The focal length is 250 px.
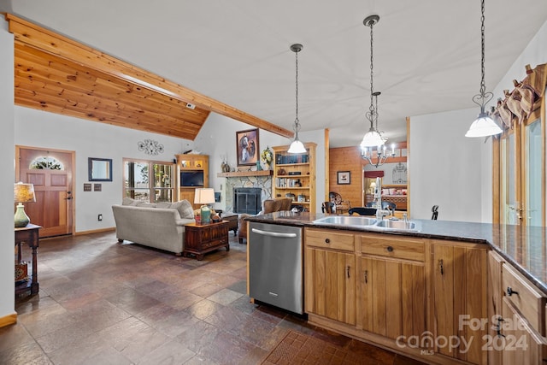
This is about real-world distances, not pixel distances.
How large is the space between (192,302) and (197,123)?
6.89 metres

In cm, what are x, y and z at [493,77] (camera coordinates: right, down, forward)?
(280, -134, 318)

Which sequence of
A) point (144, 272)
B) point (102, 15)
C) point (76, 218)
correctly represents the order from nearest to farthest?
1. point (102, 15)
2. point (144, 272)
3. point (76, 218)

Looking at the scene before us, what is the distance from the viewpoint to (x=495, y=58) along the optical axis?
2705 mm

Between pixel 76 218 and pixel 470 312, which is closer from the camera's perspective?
pixel 470 312

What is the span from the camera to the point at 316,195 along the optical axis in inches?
249

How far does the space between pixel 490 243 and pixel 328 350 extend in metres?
1.27

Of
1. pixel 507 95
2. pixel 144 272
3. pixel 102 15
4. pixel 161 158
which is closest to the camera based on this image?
pixel 102 15

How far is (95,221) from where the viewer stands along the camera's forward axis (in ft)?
20.7

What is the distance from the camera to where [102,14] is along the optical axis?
2045mm

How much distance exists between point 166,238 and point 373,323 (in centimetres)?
351

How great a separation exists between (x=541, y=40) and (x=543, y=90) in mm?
501

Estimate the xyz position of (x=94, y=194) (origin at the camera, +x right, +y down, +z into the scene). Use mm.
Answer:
(-4536, 303, 6332)

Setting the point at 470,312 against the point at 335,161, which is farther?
the point at 335,161

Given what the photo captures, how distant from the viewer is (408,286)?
1738 millimetres

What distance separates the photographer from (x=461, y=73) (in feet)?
10.2

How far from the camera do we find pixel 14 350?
71.1 inches

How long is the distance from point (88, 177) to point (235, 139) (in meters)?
4.05

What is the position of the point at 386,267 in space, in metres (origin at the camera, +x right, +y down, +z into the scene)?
(0.82, 0.62, 1.81)

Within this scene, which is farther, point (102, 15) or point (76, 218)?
point (76, 218)

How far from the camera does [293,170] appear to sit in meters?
6.83

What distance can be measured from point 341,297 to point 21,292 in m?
3.27

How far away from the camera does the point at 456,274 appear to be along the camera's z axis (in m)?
1.60
